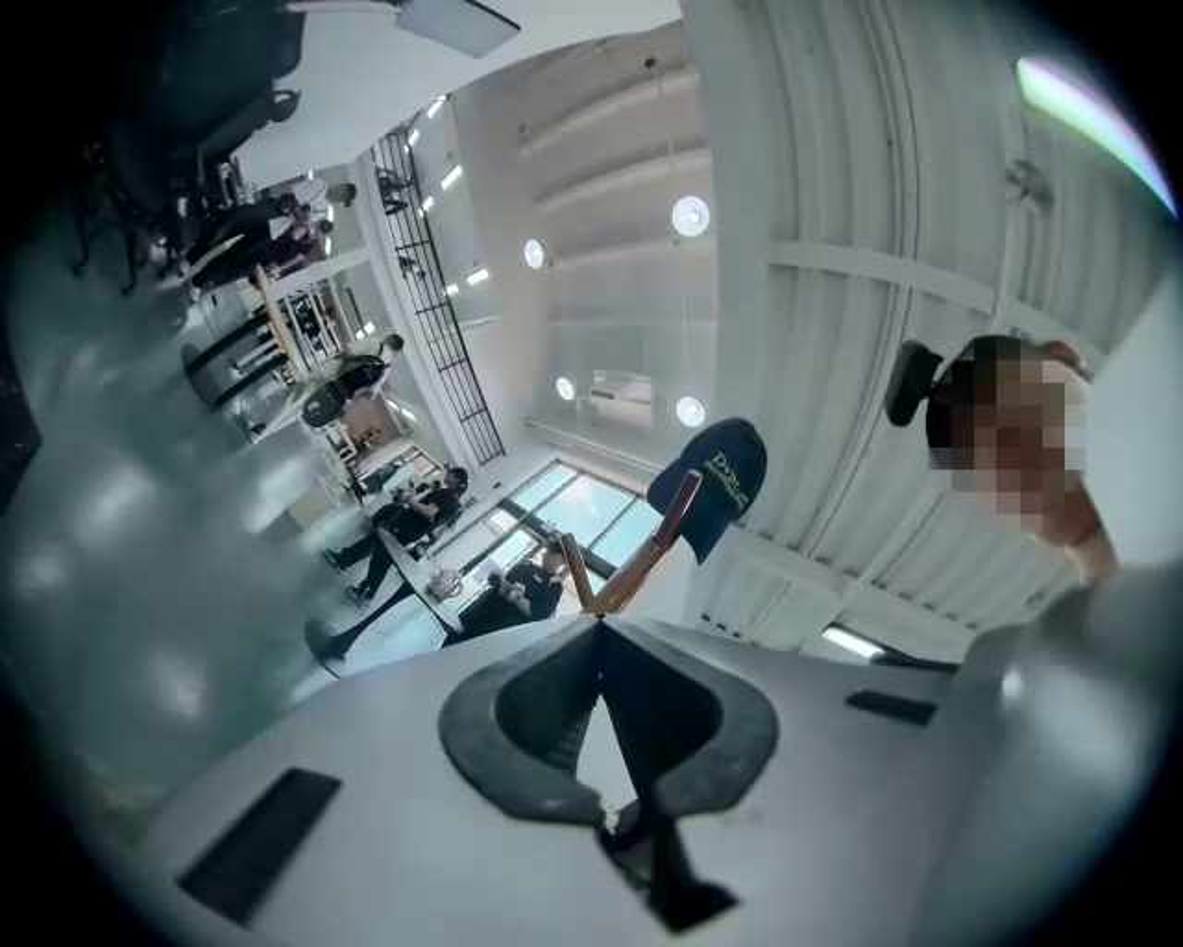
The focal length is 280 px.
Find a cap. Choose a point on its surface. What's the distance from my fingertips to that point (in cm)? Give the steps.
Where the fingertips would meet: pixel (617, 607), depth: about 11.0 cm
Cap: pixel (725, 452), depth: about 38.3 cm
Ahead = object depth - fingertip depth = 38.3 - 11.0 = 27.3 cm
Right of the fingertips: about 17.6 cm
Down from the fingertips: about -9.1 cm
Total distance = sqrt(ahead^2 + right^2 + down^2) = sqrt(27.3^2 + 17.6^2 + (-9.1)^2) = 33.7 cm
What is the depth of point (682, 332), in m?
4.38
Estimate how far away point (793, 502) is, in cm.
175.5
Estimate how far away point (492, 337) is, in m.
5.83
